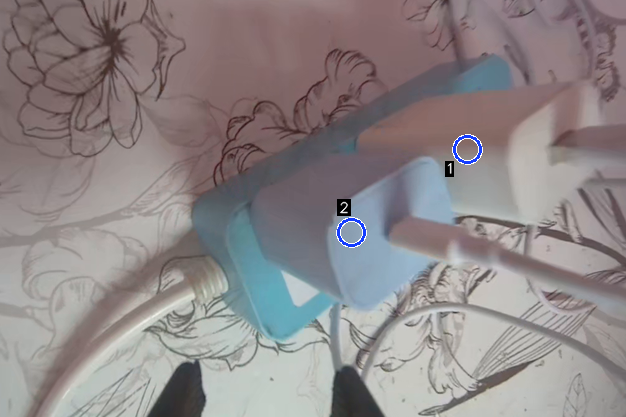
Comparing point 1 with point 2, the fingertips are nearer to point 2.
